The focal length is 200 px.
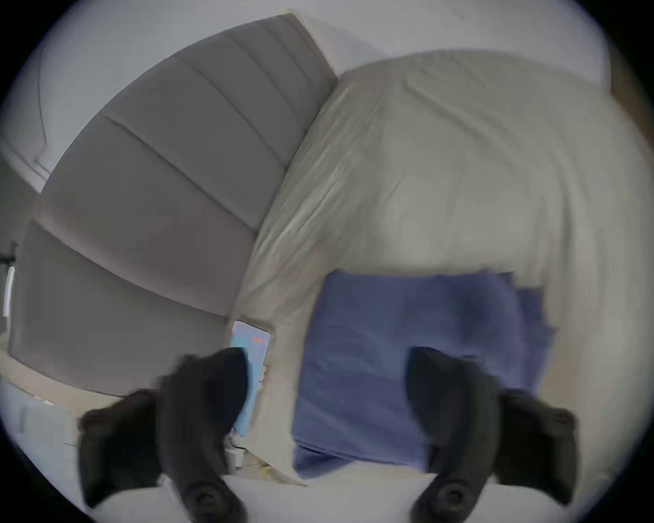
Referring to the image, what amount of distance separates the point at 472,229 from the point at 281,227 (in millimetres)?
266

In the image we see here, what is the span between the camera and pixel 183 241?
0.23 metres

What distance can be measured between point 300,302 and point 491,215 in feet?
0.82

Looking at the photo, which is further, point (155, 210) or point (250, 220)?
point (250, 220)

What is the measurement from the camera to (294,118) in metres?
0.42

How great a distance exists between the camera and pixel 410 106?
0.30 m

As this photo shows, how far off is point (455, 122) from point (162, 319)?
0.53 meters

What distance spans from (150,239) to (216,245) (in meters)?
0.11

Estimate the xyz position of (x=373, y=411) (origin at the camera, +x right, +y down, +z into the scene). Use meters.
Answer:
(0.044, 0.143, 0.155)

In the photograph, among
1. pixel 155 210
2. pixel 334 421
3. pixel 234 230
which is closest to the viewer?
pixel 334 421

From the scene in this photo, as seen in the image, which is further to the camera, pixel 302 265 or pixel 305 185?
pixel 305 185

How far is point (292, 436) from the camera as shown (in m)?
0.17

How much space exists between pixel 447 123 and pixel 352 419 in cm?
43.3

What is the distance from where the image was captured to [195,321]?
24.6 cm

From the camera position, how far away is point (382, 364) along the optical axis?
0.17 metres

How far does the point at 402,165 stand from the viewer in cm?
25.6

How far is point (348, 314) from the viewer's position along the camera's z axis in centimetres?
20.1

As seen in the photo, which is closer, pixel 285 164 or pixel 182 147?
pixel 182 147

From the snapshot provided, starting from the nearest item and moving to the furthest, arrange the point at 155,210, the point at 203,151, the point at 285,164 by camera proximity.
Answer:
the point at 155,210 < the point at 203,151 < the point at 285,164

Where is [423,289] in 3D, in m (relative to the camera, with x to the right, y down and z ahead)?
(0.093, 0.027, 0.179)

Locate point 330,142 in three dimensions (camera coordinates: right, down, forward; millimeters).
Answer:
(8, -238, 360)

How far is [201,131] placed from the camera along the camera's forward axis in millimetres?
229

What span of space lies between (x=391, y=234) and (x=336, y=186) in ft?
0.42
